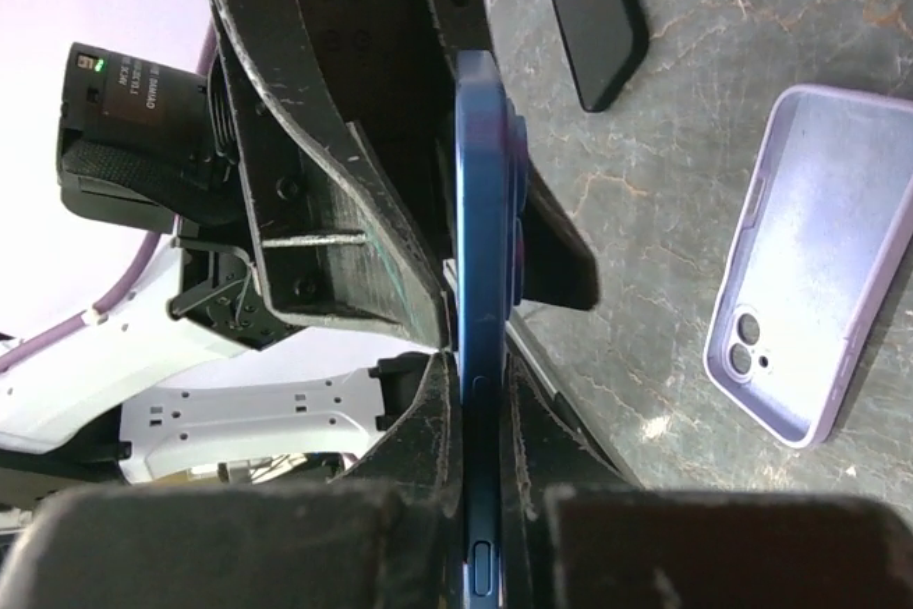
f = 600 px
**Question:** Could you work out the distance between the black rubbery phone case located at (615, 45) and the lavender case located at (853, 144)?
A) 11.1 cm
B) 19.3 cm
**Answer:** B

